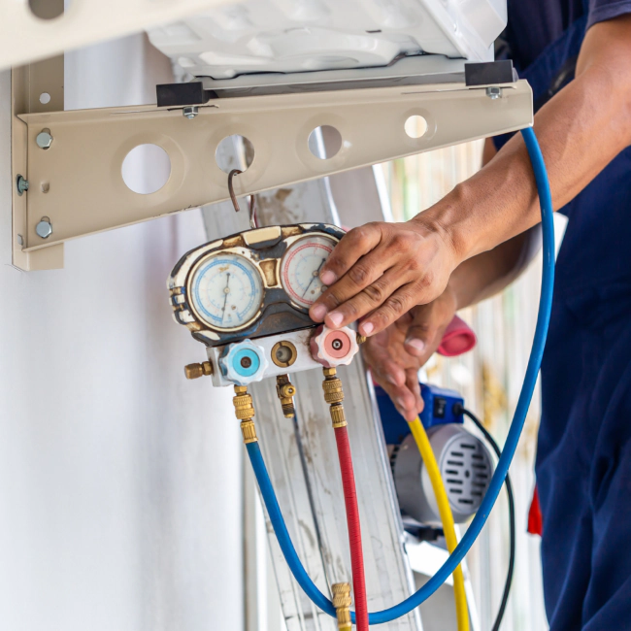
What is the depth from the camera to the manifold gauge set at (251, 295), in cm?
170.9
